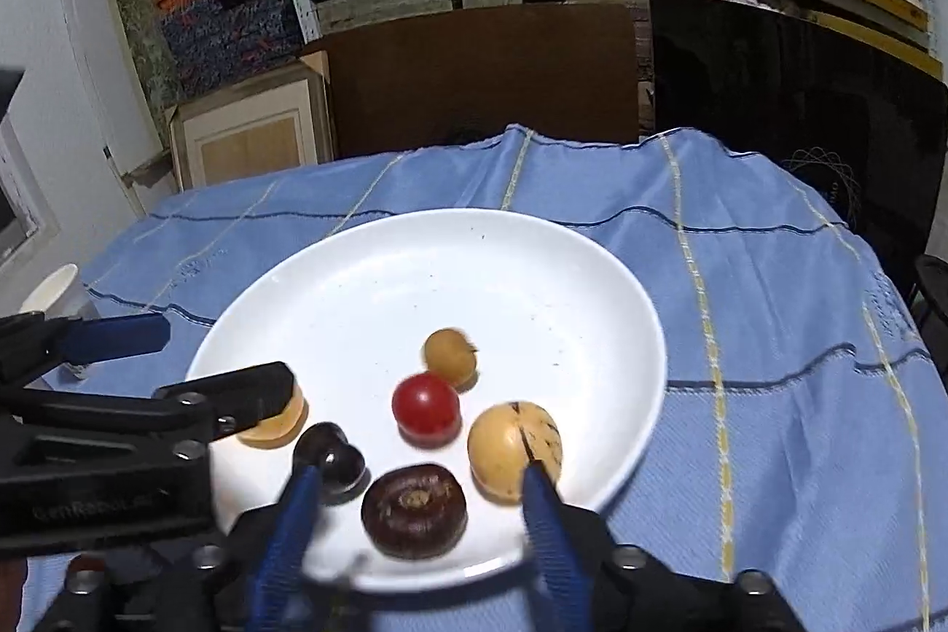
the red tomato located at (425,404) aperture needed = 29 mm
depth of the red tomato located at (425,404) = 198 mm
depth at the dark fruit located at (417,506) = 164 mm
camera range to the white plate = 244 mm
distance between the blue cloth located at (805,414) and the dark fruit located at (417,506) = 194 mm
